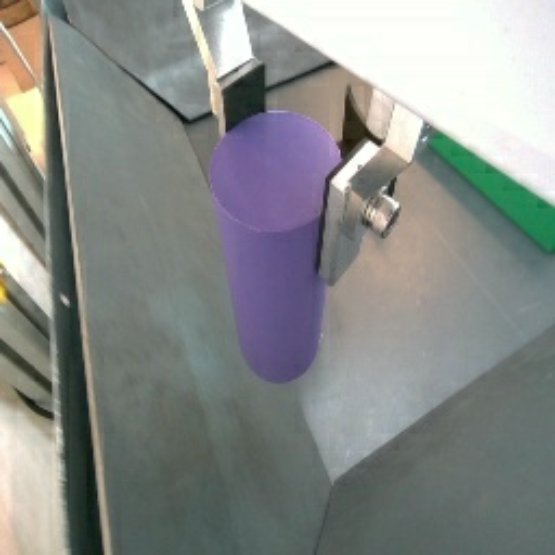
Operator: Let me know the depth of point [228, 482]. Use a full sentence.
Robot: From where the picture was taken, point [228, 482] is about 0.247 m away.
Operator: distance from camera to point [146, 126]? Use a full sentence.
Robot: The camera is separated from point [146, 126] by 0.497 m.
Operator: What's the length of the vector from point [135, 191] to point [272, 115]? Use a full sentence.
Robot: The vector from point [135, 191] to point [272, 115] has a length of 0.289 m.
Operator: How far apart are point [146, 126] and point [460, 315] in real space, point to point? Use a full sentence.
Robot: The direct distance between point [146, 126] and point [460, 315] works out to 0.464 m.
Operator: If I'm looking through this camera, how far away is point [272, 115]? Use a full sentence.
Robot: The depth at point [272, 115] is 0.141 m.
